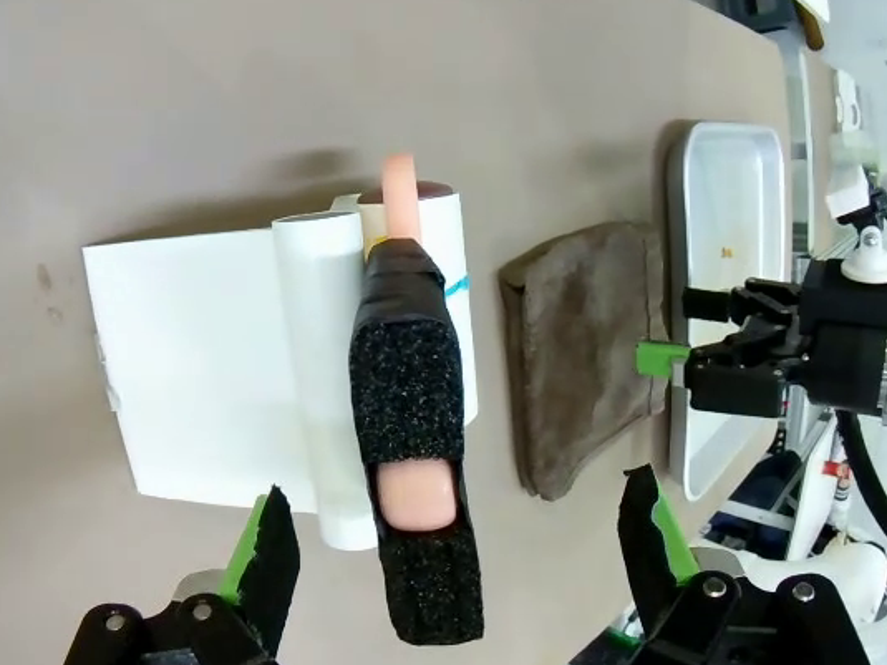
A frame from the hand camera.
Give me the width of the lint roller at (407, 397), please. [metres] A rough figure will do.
0.02 metres
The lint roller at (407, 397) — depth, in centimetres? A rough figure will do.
11 centimetres
